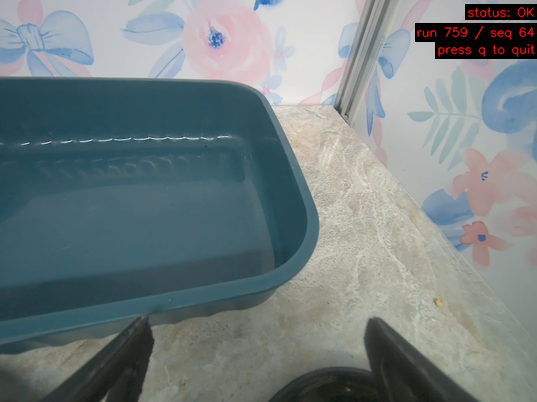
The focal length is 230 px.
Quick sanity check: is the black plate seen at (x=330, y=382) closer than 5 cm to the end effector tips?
no
